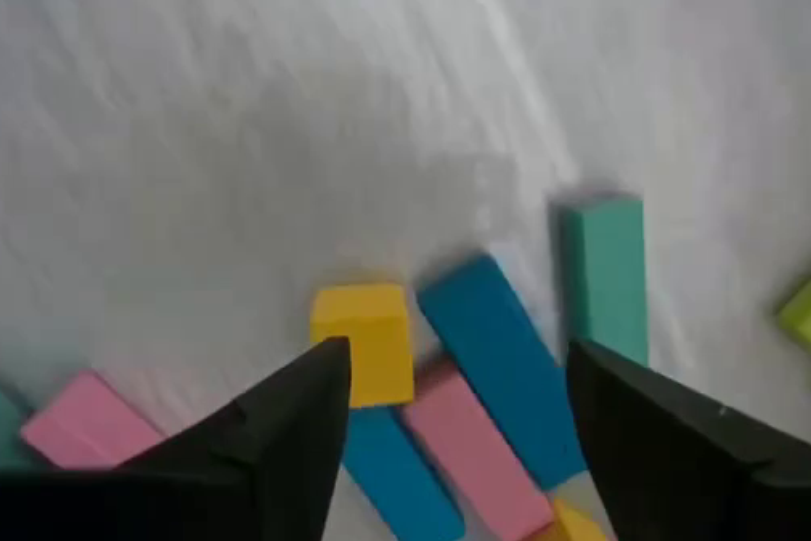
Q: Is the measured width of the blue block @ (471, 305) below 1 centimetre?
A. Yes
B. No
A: B
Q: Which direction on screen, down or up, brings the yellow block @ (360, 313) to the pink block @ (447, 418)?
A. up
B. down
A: B
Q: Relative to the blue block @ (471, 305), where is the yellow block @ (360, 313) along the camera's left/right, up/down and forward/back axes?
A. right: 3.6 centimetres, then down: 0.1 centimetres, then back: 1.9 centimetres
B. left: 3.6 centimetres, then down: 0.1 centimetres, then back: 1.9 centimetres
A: B
